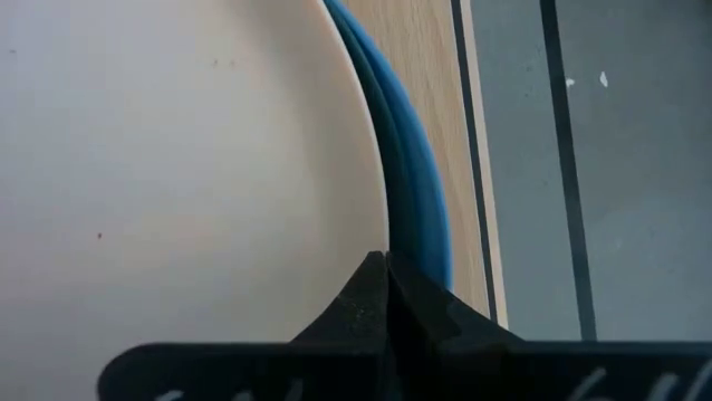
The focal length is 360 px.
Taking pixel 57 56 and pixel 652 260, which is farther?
pixel 652 260

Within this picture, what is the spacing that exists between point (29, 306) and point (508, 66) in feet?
4.58

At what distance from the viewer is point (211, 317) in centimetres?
13.0

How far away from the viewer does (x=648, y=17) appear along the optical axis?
1.46m

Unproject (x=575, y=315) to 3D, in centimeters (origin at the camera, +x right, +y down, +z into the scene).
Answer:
(80.3, 42.1, 131.3)

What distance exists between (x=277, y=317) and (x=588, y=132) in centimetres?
154.3

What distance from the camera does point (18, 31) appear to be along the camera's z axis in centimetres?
11.4

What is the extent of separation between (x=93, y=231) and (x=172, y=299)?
0.04m

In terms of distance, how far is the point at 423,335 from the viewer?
0.07m

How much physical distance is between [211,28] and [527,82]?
4.522ft

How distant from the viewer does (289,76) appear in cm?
13.4

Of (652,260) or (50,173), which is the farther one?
(652,260)

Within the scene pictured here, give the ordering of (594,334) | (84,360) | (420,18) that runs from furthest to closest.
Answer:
(594,334)
(420,18)
(84,360)

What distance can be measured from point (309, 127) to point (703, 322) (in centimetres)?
207.0

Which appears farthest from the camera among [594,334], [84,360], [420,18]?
[594,334]

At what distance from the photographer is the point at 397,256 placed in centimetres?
10.3

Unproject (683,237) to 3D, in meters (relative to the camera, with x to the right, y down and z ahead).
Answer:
(1.350, 0.152, 1.480)

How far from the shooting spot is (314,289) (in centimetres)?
13.4

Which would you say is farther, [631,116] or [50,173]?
[631,116]

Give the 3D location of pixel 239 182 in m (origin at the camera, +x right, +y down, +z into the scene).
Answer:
(-0.044, -0.007, 0.136)

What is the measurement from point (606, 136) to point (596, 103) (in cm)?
13.3

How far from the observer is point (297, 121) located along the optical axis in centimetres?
13.7

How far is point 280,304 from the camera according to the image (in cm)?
13.4
